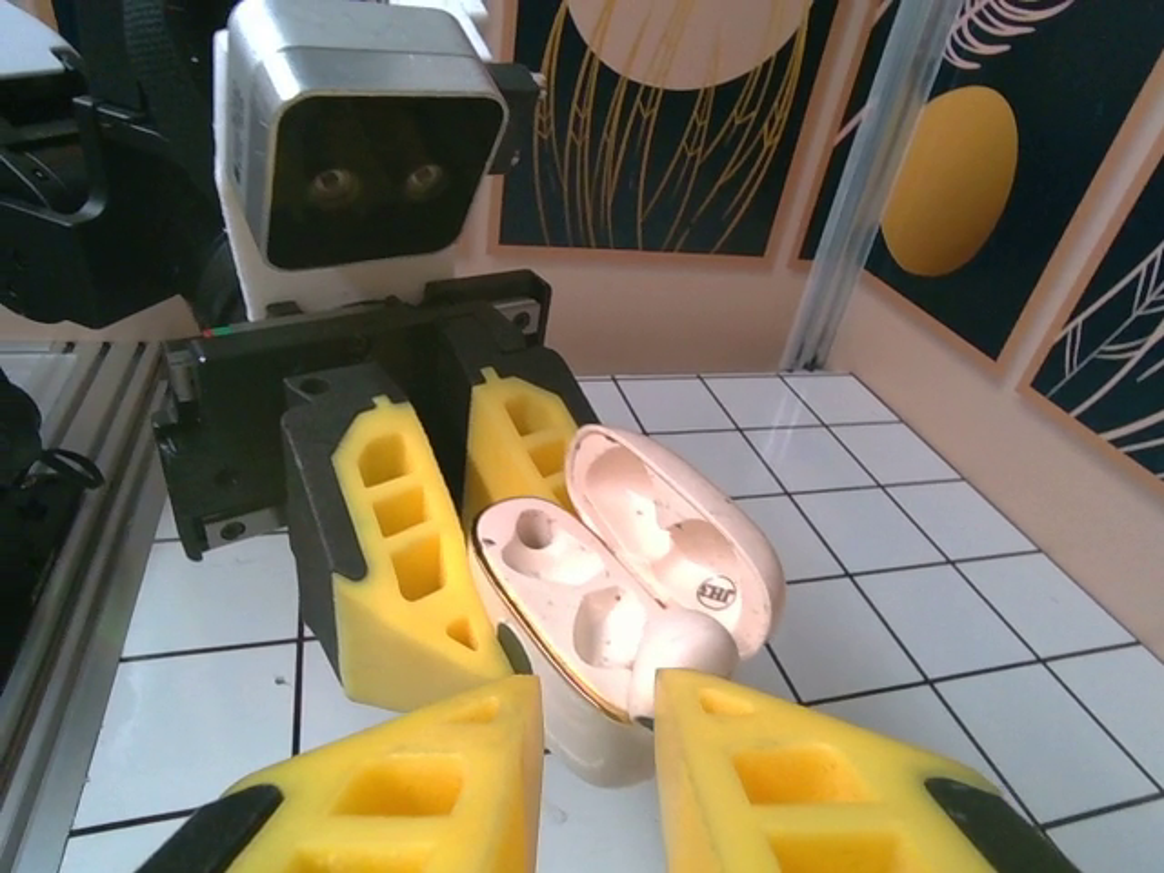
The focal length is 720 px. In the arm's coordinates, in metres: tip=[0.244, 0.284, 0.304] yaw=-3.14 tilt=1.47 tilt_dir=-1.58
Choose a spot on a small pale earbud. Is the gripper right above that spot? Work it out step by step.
Small pale earbud: pixel (681, 637)
Spot straight below the gripper: below the picture
Offset right in the picture ≈ 0.012 m
Offset up in the picture ≈ 0.013 m
Picture right, in the arm's axes = (cos(yaw), sin(yaw)) = (cos(-3.14), sin(-3.14)) = (-1.000, -0.002)
Picture up, in the arm's axes = (-sin(yaw), cos(yaw)) = (0.002, -1.000)
Move = offset right × picture right + offset up × picture up = 0.012 × (-1.000, -0.002) + 0.013 × (0.002, -1.000) = (-0.012, -0.013) m
Goal = tip + move = (0.244, 0.284) + (-0.012, -0.013) = (0.232, 0.271) m
Length of the move = √((-0.012)² + (-0.013)²) = 0.018 m
Lined up (within 0.02 m)? 0.018 < 0.02, so yes
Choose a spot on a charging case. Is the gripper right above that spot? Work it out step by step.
Charging case: pixel (571, 582)
Spot straight below the gripper: below the picture
Offset right in the picture ≈ -0.002 m
Offset up in the picture ≈ 0.033 m
Picture right, in the arm's axes = (cos(yaw), sin(yaw)) = (cos(-3.14), sin(-3.14)) = (-1.000, -0.002)
Picture up, in the arm's axes = (-sin(yaw), cos(yaw)) = (0.002, -1.000)
Move = offset right × picture right + offset up × picture up = -0.002 × (-1.000, -0.002) + 0.033 × (0.002, -1.000) = (0.002, -0.033) m
Goal = tip + move = (0.244, 0.284) + (0.002, -0.033) = (0.246, 0.251) m
Length of the move = √(0.002² + (-0.033)²) = 0.033 m
Lined up (within 0.02 m)? 0.033 ≥ 0.02, so no
